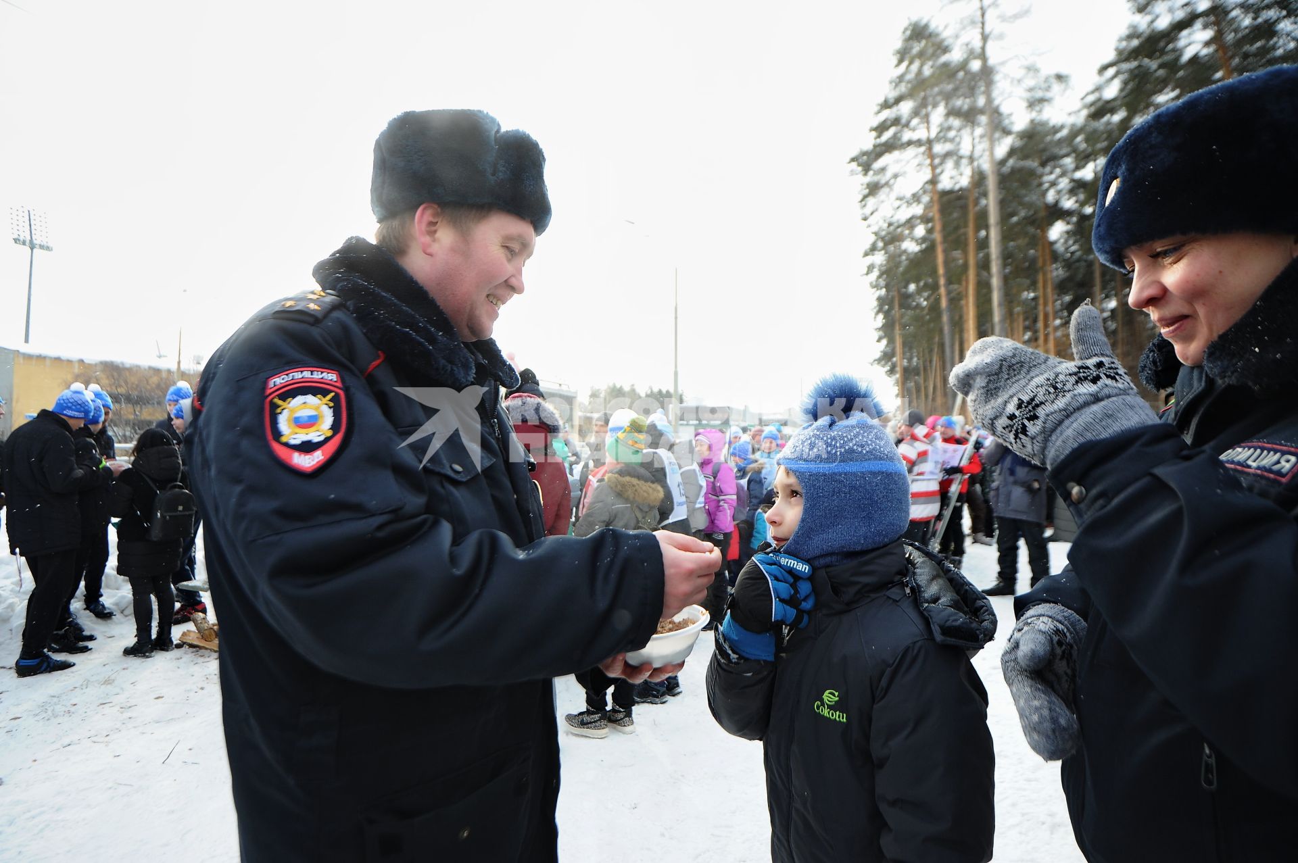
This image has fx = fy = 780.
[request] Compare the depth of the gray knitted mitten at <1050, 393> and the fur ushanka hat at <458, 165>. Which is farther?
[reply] fur ushanka hat
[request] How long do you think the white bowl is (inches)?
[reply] 4.9
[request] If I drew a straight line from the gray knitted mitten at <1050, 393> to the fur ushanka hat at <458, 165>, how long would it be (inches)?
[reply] 27.4
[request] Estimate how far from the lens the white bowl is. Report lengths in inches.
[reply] 40.6
